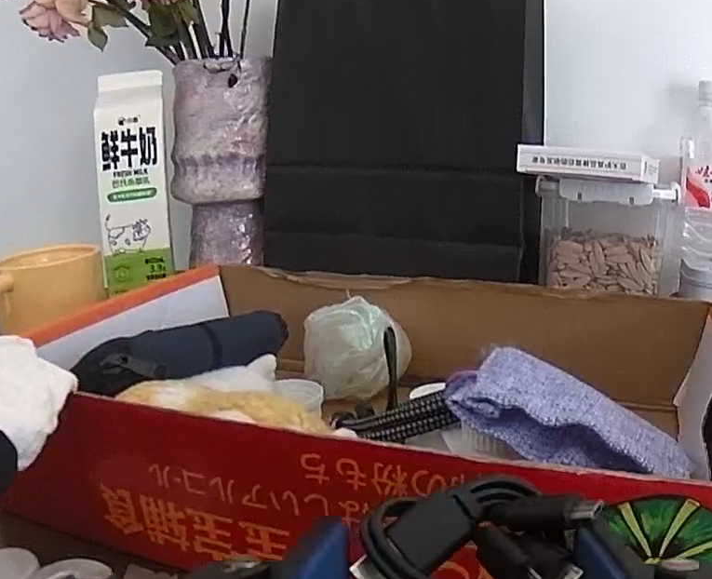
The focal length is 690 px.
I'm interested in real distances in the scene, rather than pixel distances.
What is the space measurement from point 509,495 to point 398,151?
1.645 ft

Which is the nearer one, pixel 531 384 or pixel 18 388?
pixel 18 388

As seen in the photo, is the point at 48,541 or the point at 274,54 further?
the point at 274,54

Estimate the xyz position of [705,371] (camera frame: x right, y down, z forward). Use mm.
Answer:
(182, 41, 329)

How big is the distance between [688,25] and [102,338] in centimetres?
58.8

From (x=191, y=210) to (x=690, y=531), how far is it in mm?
681

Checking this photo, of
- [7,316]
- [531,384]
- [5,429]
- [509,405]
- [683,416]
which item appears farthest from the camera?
[7,316]

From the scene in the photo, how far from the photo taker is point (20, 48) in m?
0.938

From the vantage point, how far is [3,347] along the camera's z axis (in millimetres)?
216

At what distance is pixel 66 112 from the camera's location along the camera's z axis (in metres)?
0.917

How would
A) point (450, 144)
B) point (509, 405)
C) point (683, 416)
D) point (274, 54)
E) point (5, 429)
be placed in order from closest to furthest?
point (5, 429) → point (509, 405) → point (683, 416) → point (450, 144) → point (274, 54)

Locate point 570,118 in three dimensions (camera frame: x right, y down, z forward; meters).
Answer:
(0.210, -0.176, 0.660)

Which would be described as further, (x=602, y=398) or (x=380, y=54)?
(x=380, y=54)

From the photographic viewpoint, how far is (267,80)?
67.7 cm

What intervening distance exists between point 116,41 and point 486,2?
0.534 metres

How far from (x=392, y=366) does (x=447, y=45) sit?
329 mm

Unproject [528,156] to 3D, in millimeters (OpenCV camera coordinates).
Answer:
(129, -103, 514)

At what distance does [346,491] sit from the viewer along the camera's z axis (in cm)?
20.6

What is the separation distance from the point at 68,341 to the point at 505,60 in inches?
16.33

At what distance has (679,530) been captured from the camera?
168 millimetres

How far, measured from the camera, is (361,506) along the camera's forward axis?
0.672 feet

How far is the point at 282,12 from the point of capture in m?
0.648

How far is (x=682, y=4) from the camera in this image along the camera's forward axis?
59.0 cm
